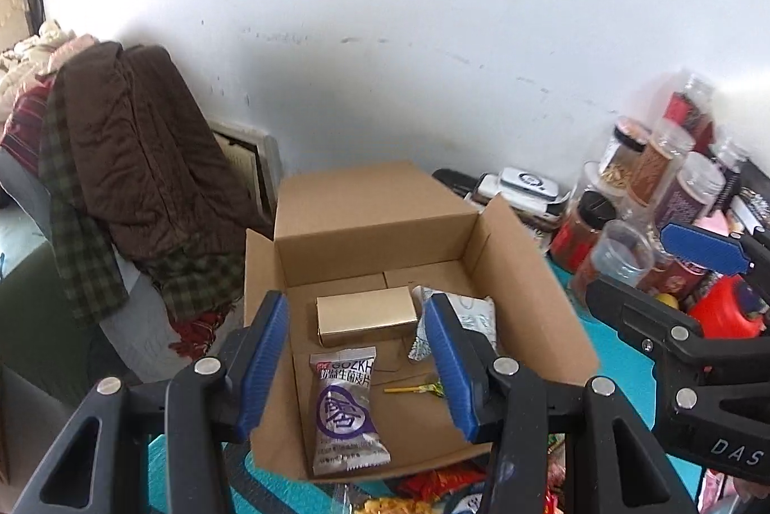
Of the brown coat and the cardboard box near column 381, row 315, the smaller one in real life is the cardboard box.
In this photo, the way the cardboard box near column 381, row 315 must go, left or right, to reach the brown coat is left.
the depth move for the cardboard box near column 381, row 315 to reach the brown coat, relative to the camera, is farther
